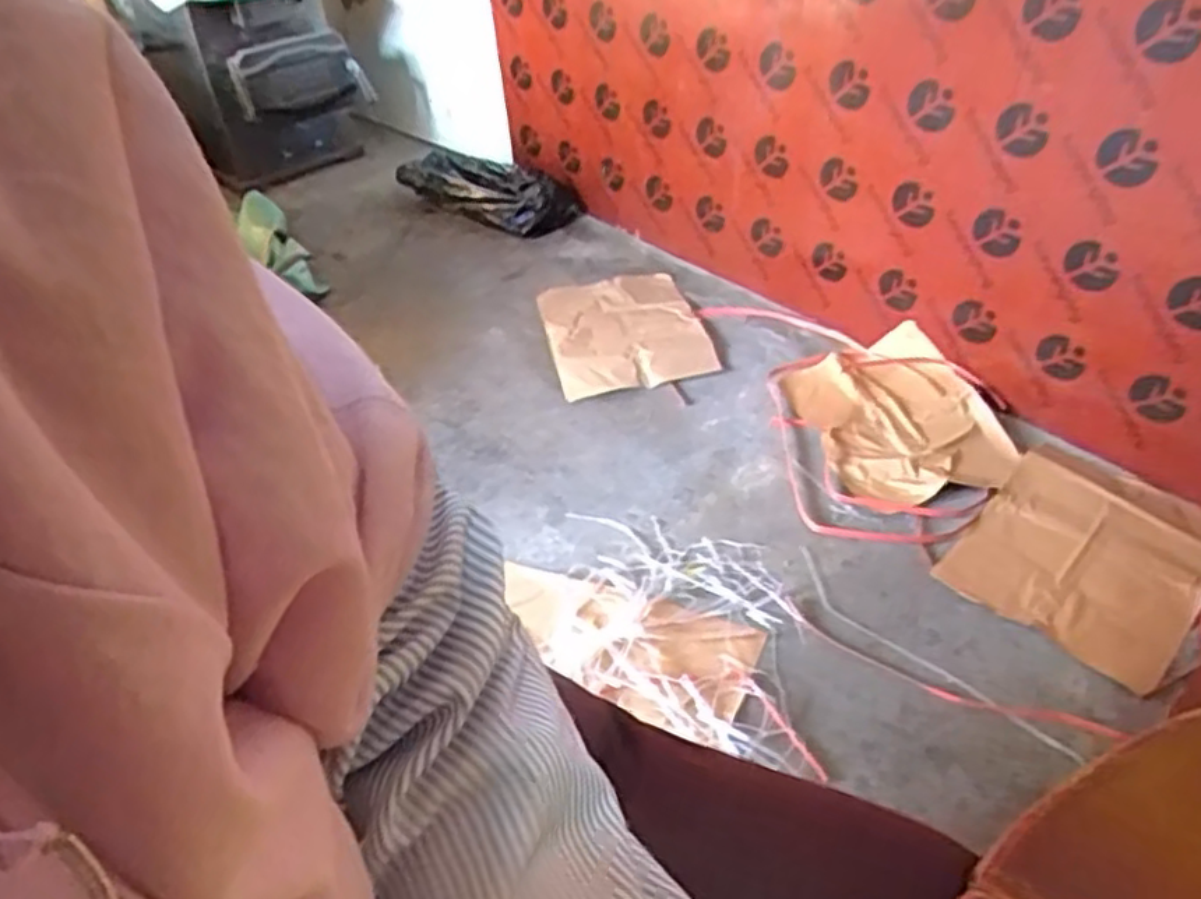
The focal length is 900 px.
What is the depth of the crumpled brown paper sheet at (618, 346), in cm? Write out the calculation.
Edges: (549, 349), (702, 322)
Real span ≈ 27.4 cm
Span in pixels = √((702 − 549)² + (349 − 322)²) = 155 px
Distance from the camera = focal length × real span ÷ span in pixels = 900 × 27.4 ÷ 155 = 159.1 cm
